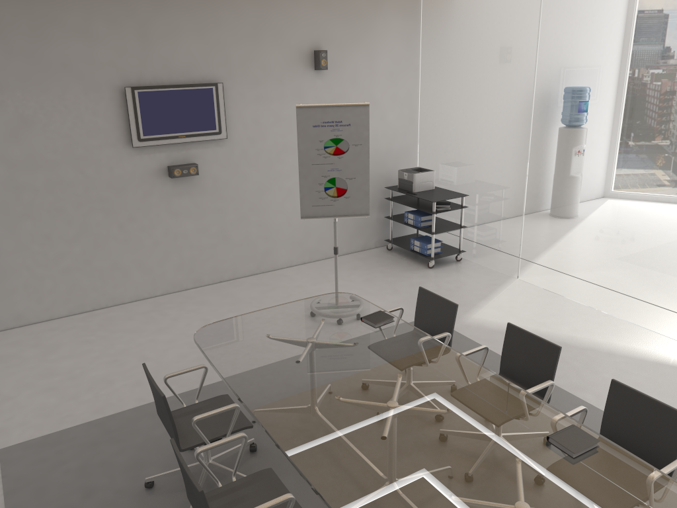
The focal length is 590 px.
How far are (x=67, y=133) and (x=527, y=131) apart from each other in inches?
184

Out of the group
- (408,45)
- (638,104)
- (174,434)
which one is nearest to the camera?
(174,434)

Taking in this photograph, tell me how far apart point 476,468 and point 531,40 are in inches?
190

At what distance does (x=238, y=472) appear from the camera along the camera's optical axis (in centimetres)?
359

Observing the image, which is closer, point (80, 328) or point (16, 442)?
point (16, 442)

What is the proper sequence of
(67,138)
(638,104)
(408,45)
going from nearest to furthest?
(638,104) → (67,138) → (408,45)

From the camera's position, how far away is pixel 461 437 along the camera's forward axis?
2.88 m

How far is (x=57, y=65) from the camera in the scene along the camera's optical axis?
542cm

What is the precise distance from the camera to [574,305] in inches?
238

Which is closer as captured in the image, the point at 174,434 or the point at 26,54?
the point at 174,434

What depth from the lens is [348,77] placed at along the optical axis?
706 cm

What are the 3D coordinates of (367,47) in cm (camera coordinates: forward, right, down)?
(708, 35, -250)

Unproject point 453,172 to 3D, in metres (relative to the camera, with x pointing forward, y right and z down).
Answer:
(7.38, 1.45, -1.02)

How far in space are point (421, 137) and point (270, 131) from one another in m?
2.17

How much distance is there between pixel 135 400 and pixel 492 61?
5.04 metres

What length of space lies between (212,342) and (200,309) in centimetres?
238

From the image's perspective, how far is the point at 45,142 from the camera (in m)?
5.53

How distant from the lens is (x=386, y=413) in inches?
121

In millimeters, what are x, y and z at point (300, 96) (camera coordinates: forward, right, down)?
(6794, -441, -1819)

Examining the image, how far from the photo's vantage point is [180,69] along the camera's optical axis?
6010 mm

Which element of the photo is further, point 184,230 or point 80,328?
point 184,230

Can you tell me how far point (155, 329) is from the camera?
226 inches

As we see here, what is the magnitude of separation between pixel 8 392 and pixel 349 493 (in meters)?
3.47
